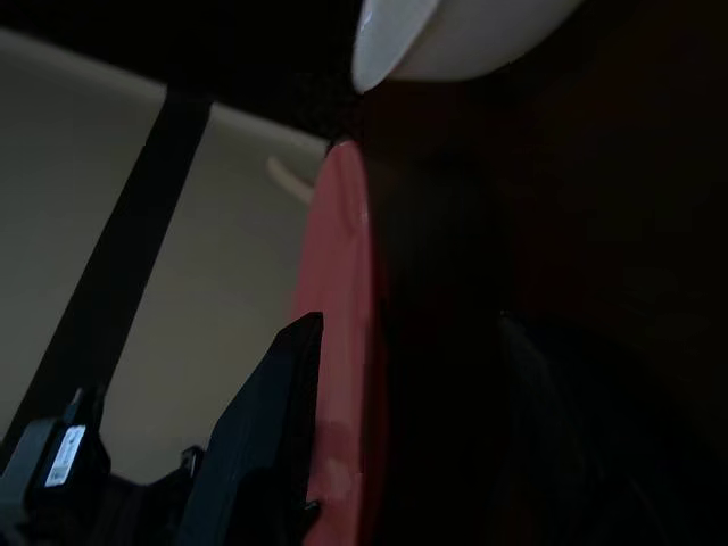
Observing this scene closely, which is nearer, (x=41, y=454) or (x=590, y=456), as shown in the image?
(x=590, y=456)

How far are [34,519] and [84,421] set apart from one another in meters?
0.05

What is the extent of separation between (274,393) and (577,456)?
49 mm

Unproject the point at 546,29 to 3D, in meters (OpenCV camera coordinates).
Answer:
(0.051, -0.067, 0.130)

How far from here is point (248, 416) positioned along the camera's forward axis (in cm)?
7.4

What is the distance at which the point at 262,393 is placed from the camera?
0.256 ft

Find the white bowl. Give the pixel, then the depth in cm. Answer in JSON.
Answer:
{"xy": [455, 33], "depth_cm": 12.7}

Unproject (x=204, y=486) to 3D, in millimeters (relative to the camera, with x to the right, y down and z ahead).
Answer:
(-23, 31, 66)

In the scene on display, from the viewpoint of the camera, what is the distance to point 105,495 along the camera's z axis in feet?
0.77

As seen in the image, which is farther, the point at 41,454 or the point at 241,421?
the point at 41,454

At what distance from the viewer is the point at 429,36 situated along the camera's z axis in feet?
0.42

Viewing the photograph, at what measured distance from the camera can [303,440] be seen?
8.1 cm

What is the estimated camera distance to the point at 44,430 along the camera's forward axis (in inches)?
8.96

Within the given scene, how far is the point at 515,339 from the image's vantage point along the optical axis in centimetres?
9.5

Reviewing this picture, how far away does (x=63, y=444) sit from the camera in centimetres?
22.3

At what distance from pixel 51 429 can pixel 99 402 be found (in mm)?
51

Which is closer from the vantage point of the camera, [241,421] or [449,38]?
[241,421]

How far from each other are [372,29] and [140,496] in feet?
0.86
